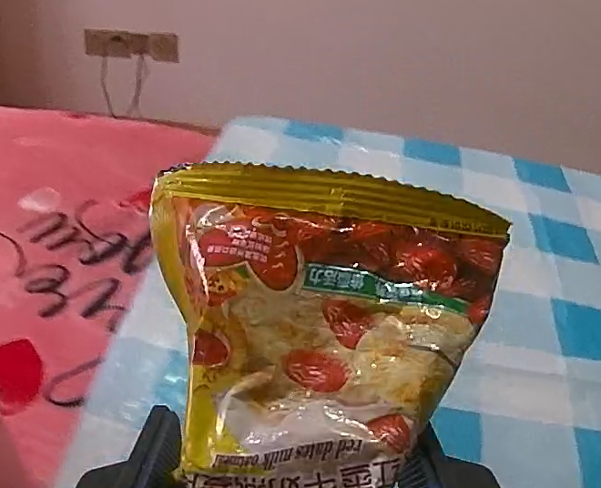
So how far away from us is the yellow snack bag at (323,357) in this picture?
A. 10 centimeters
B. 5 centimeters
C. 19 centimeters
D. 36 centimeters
A
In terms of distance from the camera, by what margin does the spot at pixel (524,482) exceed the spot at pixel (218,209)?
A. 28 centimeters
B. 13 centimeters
B
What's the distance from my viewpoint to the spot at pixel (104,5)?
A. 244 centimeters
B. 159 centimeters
B
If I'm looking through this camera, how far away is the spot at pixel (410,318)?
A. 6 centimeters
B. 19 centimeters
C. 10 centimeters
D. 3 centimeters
C
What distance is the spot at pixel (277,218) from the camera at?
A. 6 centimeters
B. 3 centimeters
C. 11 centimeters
C
